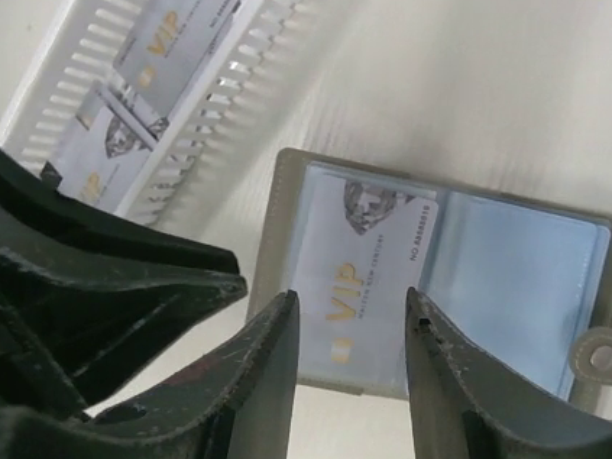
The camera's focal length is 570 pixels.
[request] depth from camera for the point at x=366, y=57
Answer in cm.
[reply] 27.3
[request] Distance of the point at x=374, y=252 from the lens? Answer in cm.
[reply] 25.1
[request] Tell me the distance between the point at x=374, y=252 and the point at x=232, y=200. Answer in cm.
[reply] 9.8
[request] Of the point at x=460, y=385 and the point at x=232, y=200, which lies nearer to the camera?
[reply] point at x=460, y=385
